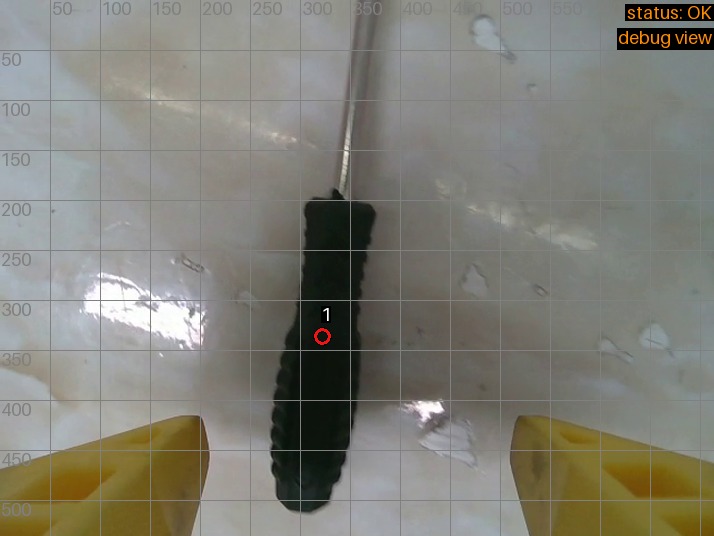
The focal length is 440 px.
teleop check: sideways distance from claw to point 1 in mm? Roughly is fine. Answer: left: 8
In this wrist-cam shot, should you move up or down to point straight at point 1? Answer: up
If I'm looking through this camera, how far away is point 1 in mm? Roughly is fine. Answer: 94
